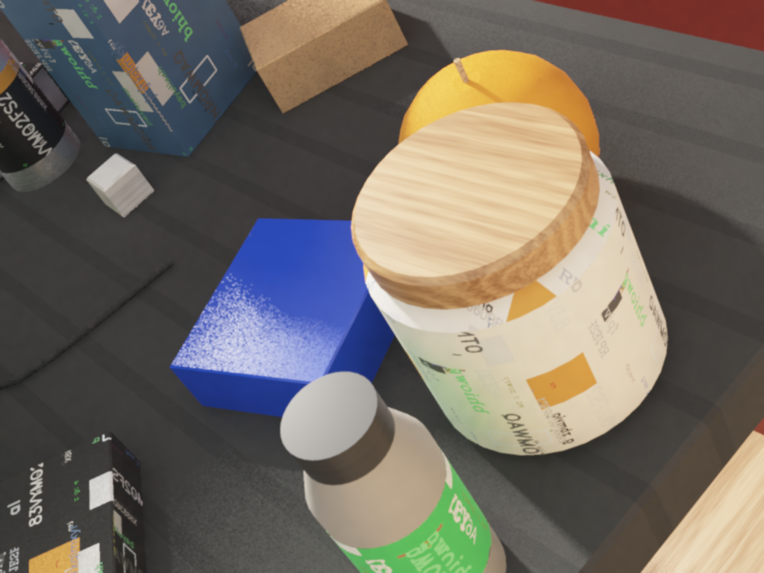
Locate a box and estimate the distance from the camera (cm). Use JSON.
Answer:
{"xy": [284, 319], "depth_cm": 46.6}

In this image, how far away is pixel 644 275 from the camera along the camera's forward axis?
1.285ft

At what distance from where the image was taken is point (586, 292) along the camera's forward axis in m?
0.359

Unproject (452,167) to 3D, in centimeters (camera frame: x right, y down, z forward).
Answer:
(2.3, -3.8, 38.0)

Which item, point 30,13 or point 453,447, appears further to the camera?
point 30,13

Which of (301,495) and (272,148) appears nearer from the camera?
(301,495)

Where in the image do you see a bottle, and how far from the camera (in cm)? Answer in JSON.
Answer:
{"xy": [384, 483], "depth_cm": 33.2}

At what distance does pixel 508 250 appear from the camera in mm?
345

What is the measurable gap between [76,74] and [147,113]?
44mm

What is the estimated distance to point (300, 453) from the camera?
1.073 ft

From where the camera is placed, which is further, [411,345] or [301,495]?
[301,495]

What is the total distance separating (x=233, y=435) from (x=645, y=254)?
0.178 metres

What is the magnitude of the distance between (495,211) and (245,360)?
143 millimetres

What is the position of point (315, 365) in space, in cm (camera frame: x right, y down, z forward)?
(-2.5, 3.0, 44.2)

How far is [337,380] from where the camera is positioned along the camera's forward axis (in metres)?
0.340

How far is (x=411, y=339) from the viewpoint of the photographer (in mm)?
378

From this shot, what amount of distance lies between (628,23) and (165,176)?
0.249 metres

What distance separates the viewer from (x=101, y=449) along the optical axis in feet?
1.531

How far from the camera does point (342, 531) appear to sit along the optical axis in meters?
0.340
